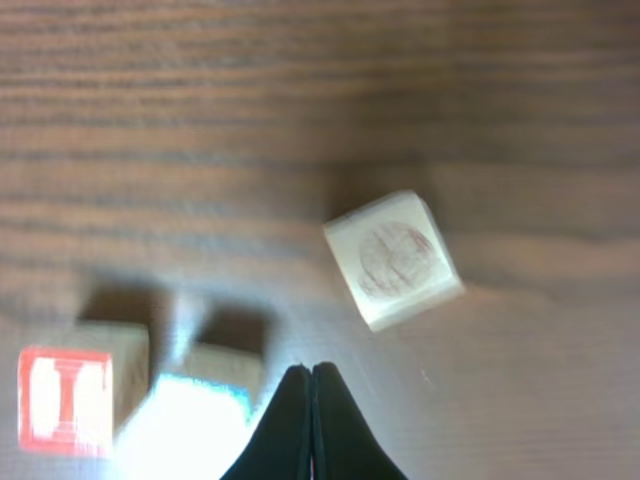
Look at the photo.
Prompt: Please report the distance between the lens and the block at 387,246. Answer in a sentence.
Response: Its depth is about 5.0 inches.

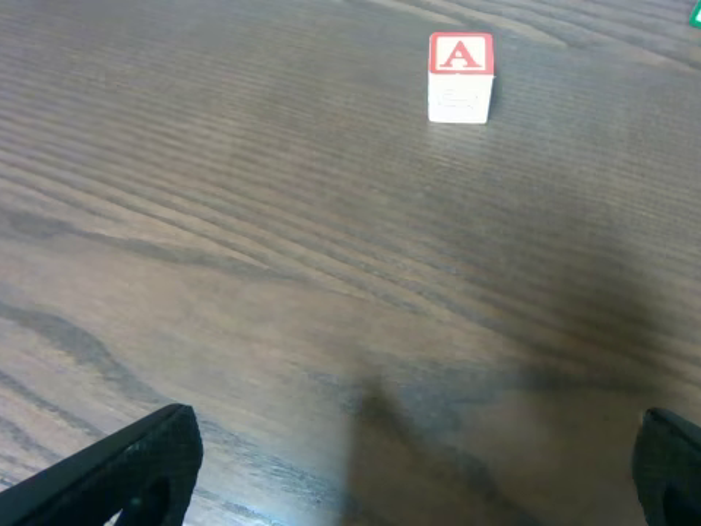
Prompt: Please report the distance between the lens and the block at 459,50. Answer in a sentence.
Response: Its depth is about 8.7 inches.

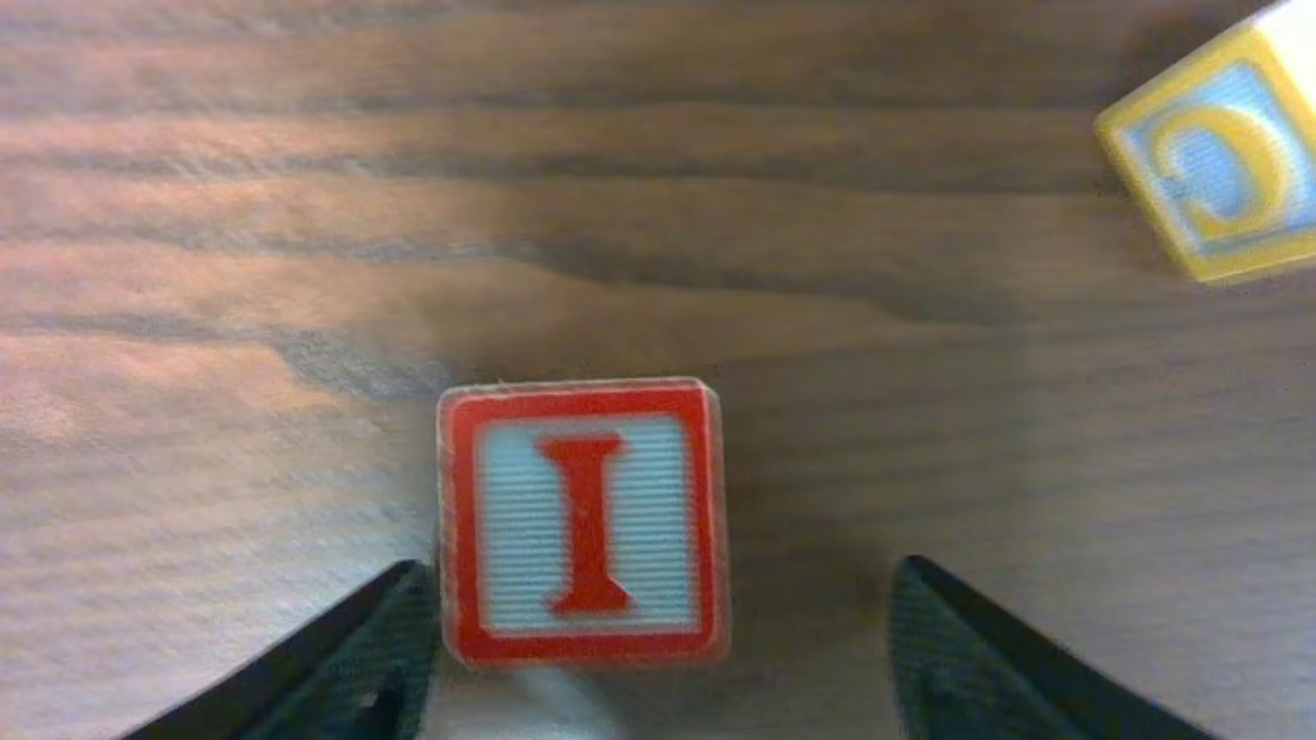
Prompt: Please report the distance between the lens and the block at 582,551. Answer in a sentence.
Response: Its depth is about 2.8 inches.

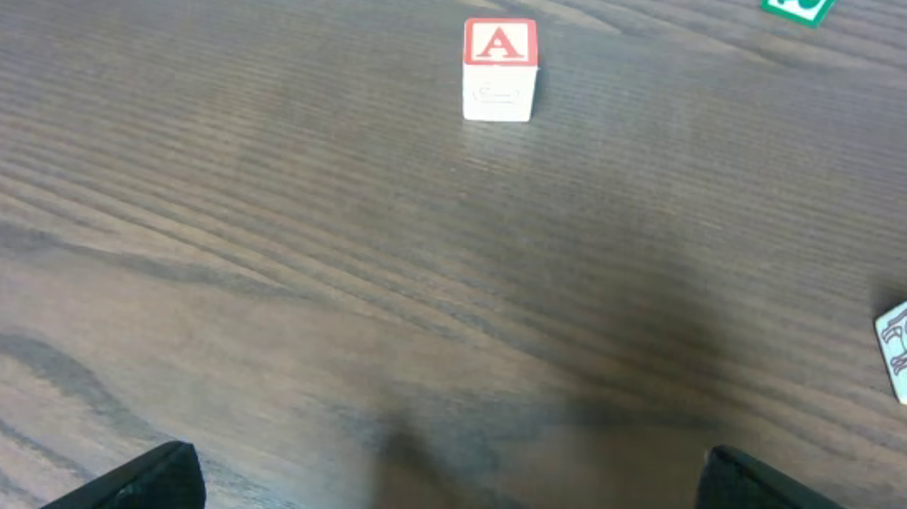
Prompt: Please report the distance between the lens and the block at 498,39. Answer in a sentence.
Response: Its depth is about 8.7 inches.

